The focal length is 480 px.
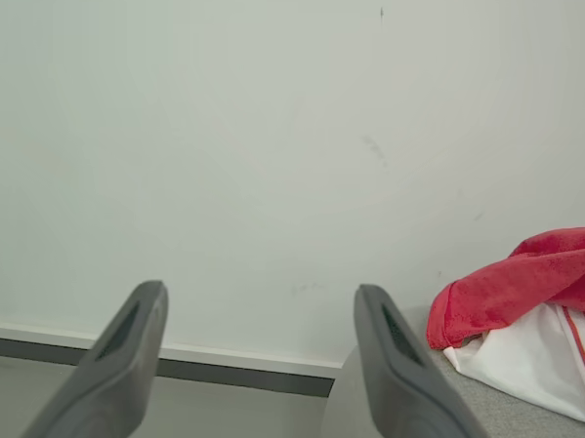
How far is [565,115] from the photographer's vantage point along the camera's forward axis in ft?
2.080

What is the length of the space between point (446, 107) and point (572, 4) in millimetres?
177

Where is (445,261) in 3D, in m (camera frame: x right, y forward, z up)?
(0.223, 0.713, -0.065)

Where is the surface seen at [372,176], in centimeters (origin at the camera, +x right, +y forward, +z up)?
(10.6, 66.9, 5.8)

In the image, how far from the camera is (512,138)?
646 millimetres

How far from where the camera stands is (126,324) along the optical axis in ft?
0.298

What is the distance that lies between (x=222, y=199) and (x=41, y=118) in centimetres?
27.2

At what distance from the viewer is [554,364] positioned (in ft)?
1.103

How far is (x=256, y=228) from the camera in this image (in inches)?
27.55

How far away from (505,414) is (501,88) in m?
0.439

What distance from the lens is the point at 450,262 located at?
0.713 meters

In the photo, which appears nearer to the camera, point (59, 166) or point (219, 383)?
point (59, 166)

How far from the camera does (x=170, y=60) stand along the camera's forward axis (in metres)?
0.622

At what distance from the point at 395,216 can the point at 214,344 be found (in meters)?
0.362

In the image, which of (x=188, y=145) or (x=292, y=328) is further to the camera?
(x=292, y=328)

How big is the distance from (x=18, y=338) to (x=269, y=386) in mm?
441

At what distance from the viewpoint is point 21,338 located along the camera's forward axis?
0.768 metres

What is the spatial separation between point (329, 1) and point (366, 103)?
129mm

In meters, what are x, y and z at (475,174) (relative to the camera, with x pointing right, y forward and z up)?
(0.243, 0.665, 0.059)

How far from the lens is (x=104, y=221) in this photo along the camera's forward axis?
0.702m

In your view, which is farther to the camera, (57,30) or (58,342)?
(58,342)
